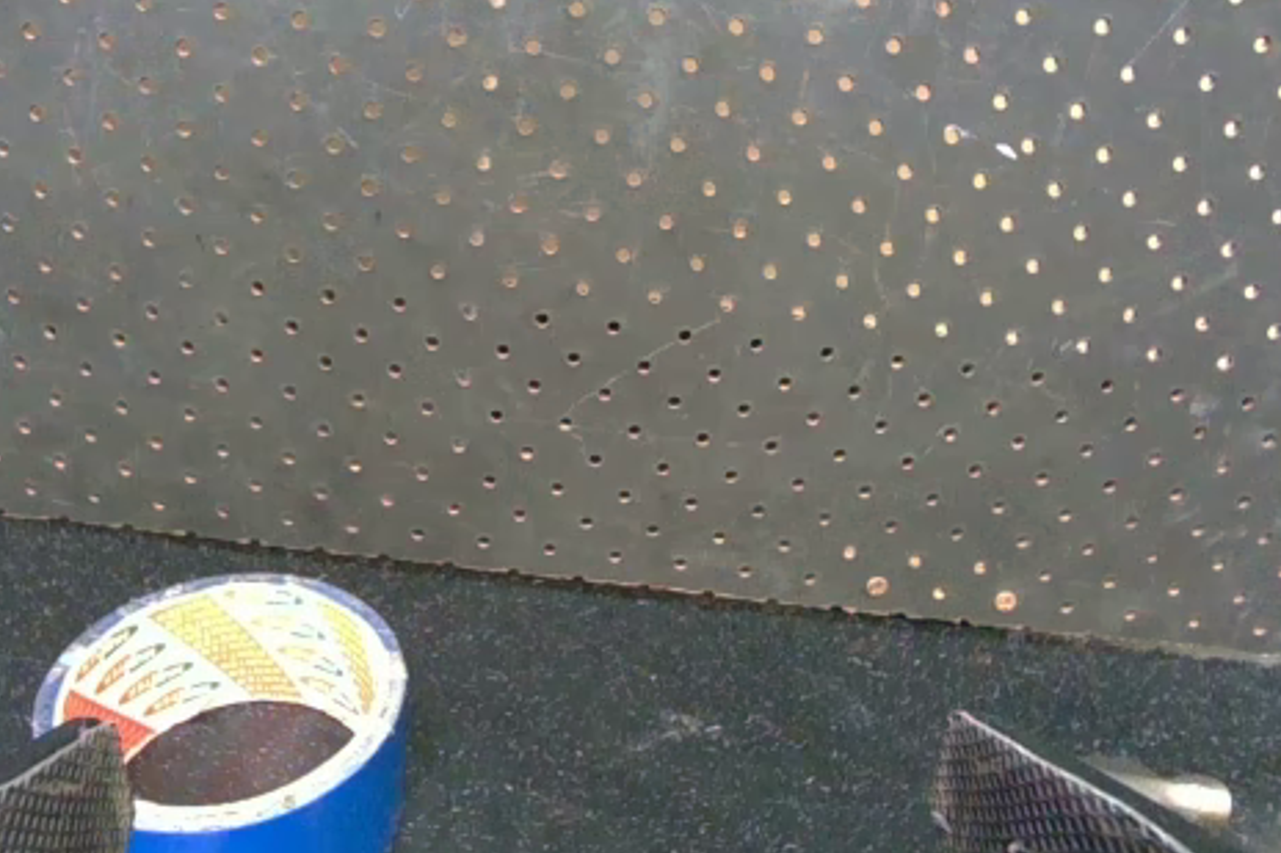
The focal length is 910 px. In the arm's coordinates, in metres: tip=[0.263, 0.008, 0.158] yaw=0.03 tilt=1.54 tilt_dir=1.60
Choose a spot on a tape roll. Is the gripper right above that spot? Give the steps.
Tape roll: pixel (230, 708)
Going straight down, the gripper lands: below the image
Gap right in the image ~ -0.086 m
Gap up in the image ~ 0.136 m
Image right, in the arm's axes = (cos(yaw), sin(yaw)) = (cos(0.03), sin(0.03)) = (1.000, 0.030)
Image up, in the arm's axes = (-sin(yaw), cos(yaw)) = (-0.030, 1.000)
Move = gap right * image right + gap up * image up = -0.086 * (1.000, 0.030) + 0.136 * (-0.030, 1.000) = (-0.090, 0.133) m
Goal = tip + move = (0.263, 0.008) + (-0.090, 0.133) = (0.173, 0.141) m
Distance to move = sqrt((-0.090)**2 + 0.133**2) = 0.161 m
Lined up (within 0.02 m)? 0.161 >= 0.02, so no
